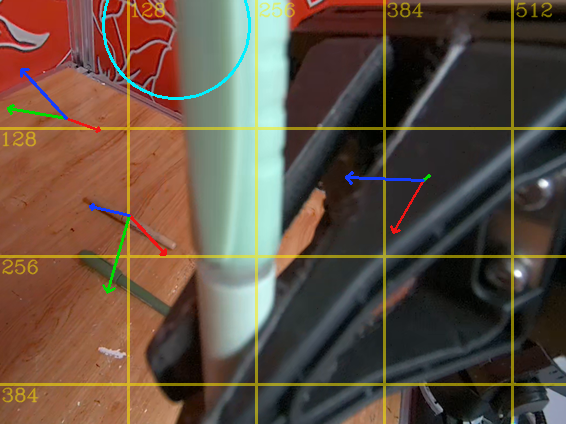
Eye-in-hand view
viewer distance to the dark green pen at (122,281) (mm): 408
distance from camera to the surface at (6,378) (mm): 318
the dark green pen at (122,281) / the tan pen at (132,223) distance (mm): 82
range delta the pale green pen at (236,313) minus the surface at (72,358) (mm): -294
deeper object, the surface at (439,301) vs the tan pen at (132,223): tan pen at (132,223)
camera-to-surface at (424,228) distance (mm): 58
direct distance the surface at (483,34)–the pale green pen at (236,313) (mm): 65
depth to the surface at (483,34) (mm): 71
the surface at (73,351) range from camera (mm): 351
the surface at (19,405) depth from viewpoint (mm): 310
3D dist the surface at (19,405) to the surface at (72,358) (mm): 53
